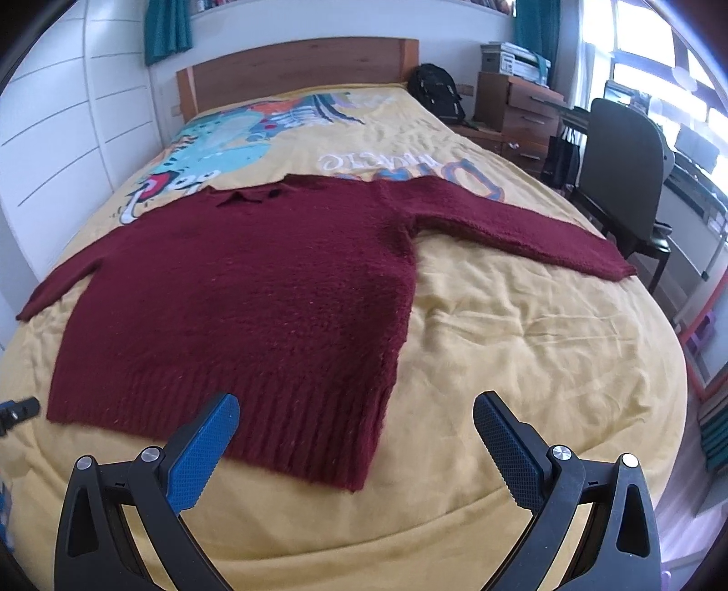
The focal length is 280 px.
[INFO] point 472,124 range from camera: 140 cm
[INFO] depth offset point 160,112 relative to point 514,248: 93 cm
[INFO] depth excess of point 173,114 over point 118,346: 106 cm
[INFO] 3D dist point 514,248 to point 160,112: 229 cm
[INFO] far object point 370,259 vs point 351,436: point 370,259
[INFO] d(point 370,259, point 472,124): 174 cm
